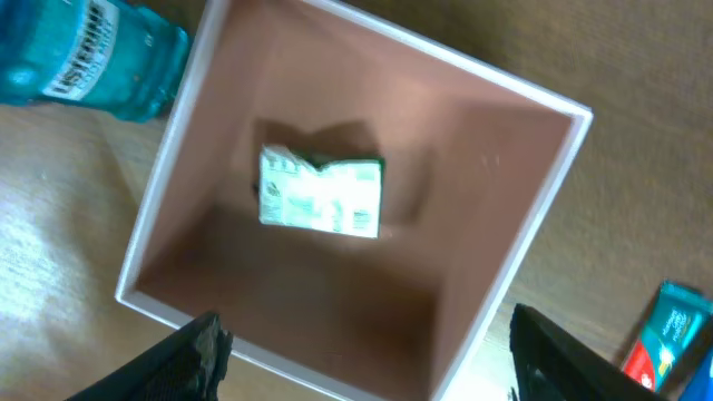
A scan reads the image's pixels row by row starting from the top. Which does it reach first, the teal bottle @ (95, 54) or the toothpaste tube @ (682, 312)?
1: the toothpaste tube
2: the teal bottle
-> 2
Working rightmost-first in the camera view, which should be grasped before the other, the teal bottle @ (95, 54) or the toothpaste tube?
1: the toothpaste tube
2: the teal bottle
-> 1
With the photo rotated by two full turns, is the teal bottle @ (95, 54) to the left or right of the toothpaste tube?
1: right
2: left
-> 2
